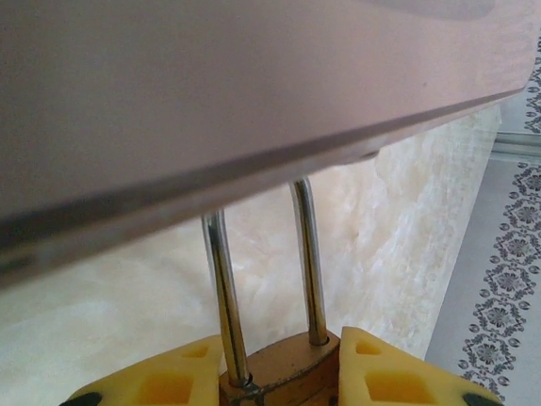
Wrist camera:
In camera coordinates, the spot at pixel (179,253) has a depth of 0.135 meters.
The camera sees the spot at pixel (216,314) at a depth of 0.157 meters.
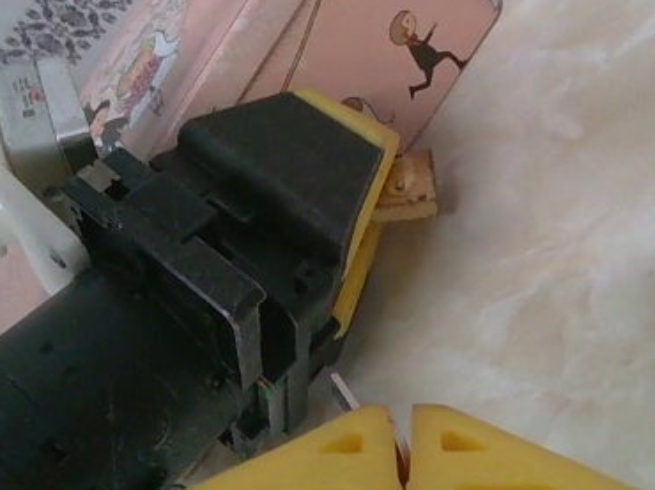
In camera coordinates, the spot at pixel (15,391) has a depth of 0.162 meters.
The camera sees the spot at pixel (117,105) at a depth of 0.306 meters.
